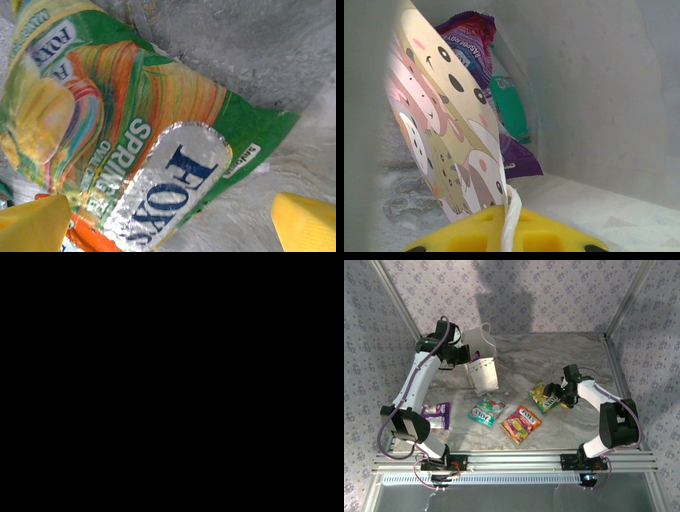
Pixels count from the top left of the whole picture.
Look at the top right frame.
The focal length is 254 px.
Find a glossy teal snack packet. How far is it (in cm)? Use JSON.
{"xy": [509, 105], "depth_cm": 30.6}
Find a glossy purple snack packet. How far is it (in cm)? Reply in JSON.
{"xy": [472, 36], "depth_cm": 19.5}
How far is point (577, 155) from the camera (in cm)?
25.3
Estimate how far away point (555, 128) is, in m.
0.283
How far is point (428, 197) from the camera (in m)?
0.319
